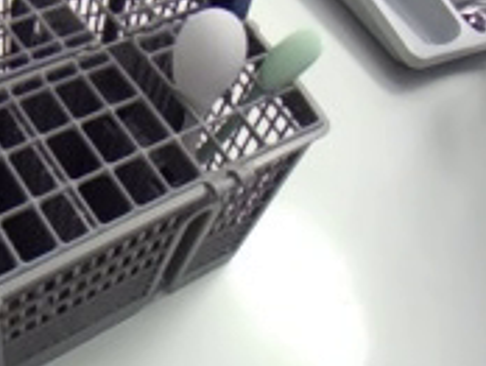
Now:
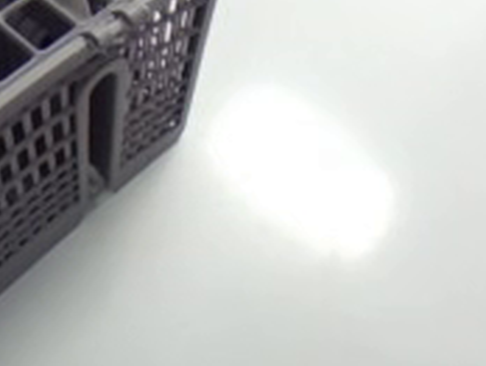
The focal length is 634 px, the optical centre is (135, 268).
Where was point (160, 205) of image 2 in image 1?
[202, 311]
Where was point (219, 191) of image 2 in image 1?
[251, 310]
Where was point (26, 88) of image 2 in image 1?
[157, 215]
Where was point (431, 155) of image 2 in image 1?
[429, 314]
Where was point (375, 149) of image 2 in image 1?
[385, 301]
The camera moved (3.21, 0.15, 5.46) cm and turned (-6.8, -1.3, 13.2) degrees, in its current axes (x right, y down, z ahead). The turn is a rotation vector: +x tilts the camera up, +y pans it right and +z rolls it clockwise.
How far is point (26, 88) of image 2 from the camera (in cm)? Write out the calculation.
Match in image 1: (157, 215)
Lens distortion: too large to triangulate
Estimated depth ≈ 15.3 cm
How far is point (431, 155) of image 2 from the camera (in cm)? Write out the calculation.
Match in image 1: (429, 314)
Lens distortion: too large to triangulate
Estimated depth ≈ 29.4 cm
